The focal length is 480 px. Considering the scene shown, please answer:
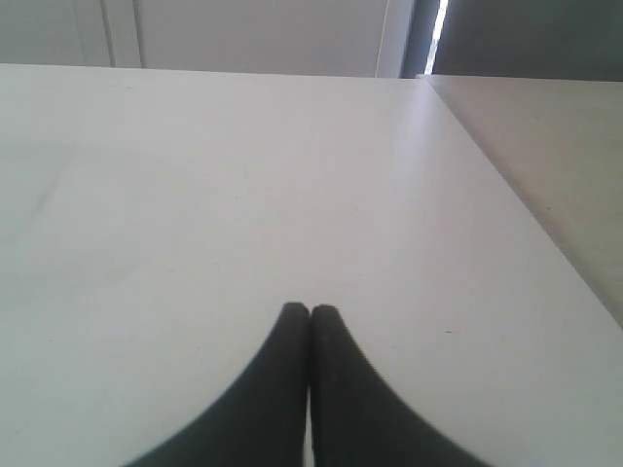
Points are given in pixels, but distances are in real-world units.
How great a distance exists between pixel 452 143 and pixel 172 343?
381 millimetres

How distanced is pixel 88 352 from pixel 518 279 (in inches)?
11.81

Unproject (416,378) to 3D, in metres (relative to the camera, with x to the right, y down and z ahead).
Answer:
(0.063, 0.099, 0.286)

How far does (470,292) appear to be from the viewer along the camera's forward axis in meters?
0.348

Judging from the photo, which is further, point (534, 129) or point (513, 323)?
point (534, 129)

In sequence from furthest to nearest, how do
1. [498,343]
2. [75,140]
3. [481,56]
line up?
[481,56] > [75,140] > [498,343]

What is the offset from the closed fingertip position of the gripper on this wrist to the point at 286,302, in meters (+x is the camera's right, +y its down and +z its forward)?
(-0.016, 0.030, 0.211)

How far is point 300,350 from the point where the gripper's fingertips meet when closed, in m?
0.029

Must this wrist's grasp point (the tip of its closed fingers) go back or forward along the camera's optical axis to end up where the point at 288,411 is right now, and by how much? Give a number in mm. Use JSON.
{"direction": "back", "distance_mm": 49}

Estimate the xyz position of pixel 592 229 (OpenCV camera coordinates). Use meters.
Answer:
(0.253, 0.015, 0.434)

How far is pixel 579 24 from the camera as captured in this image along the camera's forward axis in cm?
90.2

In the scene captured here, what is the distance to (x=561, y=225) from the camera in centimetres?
43.7

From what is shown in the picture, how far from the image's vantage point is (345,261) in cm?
37.0

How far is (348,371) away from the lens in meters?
0.083

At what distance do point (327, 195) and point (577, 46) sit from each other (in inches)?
29.50

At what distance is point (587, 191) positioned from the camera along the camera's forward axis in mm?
489

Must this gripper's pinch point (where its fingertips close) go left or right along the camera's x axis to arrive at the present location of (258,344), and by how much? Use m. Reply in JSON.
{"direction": "left", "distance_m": 0.032}

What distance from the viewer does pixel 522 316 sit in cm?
33.1

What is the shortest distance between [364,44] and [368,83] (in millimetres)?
272

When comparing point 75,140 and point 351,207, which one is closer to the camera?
point 351,207

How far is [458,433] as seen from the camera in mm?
258

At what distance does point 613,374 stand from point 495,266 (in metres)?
0.105

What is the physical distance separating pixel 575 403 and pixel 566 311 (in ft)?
0.250

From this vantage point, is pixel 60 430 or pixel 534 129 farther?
pixel 534 129

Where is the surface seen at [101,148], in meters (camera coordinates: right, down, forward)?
(-0.217, -0.067, 0.503)

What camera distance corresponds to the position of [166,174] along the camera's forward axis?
0.466 metres

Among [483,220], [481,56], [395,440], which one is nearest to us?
[395,440]
